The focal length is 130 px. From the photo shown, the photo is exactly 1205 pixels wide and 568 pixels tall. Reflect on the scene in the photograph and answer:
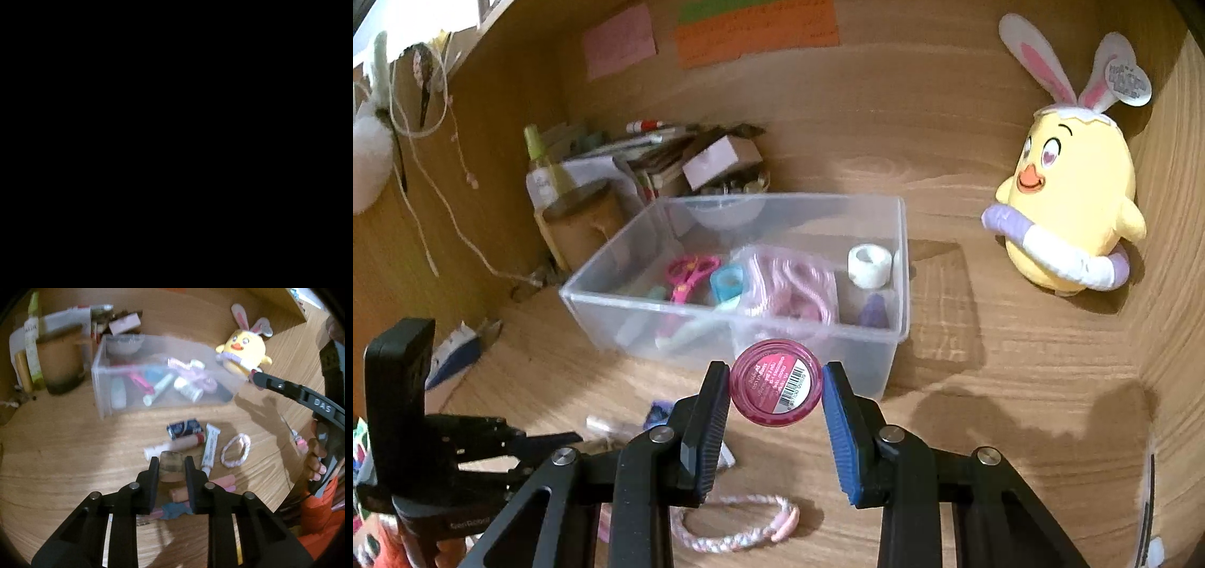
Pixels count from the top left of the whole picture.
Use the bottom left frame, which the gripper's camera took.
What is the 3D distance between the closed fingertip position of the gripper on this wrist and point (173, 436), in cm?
5.1

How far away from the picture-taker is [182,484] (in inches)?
5.59

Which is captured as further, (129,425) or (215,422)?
(215,422)

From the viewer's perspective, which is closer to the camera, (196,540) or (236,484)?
(196,540)

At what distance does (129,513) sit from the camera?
0.052 meters

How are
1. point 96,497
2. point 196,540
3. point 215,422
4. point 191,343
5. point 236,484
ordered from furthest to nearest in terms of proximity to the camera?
point 191,343, point 215,422, point 236,484, point 196,540, point 96,497

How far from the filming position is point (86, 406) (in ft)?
0.576

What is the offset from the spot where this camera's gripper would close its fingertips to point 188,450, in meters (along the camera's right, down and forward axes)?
(0.021, -0.005, 0.043)

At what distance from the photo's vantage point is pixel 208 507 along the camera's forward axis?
61 millimetres

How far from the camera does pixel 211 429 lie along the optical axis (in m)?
0.194

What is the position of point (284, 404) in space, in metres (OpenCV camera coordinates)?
(0.383, -0.079, 0.328)

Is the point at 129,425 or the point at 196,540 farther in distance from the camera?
the point at 129,425

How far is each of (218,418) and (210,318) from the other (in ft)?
1.198

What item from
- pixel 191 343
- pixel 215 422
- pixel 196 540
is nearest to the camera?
pixel 196 540

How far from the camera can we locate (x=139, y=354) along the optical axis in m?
0.259

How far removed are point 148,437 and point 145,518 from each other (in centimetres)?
10.2

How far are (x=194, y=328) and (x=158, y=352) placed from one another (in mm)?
201

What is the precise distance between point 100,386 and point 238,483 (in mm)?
214

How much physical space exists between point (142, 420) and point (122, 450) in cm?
5.6

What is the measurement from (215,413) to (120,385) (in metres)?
0.173

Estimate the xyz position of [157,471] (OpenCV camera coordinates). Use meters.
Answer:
(-0.012, 0.035, 0.101)

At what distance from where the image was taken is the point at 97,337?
0.656ft

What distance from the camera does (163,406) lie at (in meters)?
0.206

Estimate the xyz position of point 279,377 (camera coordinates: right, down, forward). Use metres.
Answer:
(0.372, -0.174, 0.320)

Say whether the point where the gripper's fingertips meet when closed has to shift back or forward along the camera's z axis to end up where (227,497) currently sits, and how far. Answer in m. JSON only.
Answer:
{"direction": "back", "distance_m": 0.068}

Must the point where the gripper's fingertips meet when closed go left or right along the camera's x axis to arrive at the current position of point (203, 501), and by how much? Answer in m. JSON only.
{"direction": "right", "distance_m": 0.018}

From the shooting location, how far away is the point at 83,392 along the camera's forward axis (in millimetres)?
192
